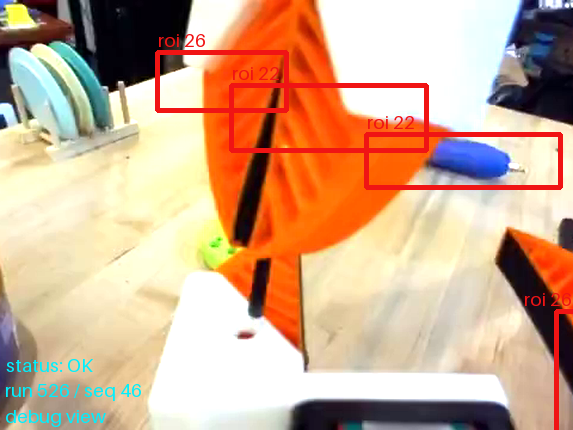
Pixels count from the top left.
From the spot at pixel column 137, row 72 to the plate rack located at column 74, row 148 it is two hundred twenty-four centimetres.
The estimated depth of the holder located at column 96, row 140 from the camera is fifty-eight centimetres.
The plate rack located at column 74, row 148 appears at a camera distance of fifty-six centimetres.
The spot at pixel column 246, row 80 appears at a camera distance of fourteen centimetres.
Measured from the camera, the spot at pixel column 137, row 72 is two hundred fifty-eight centimetres away.
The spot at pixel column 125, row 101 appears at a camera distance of fifty-nine centimetres.
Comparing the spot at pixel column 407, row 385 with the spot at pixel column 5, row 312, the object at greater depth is the spot at pixel column 5, row 312.
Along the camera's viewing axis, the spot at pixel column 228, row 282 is twelve centimetres out.
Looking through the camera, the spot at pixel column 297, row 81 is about twelve centimetres away.
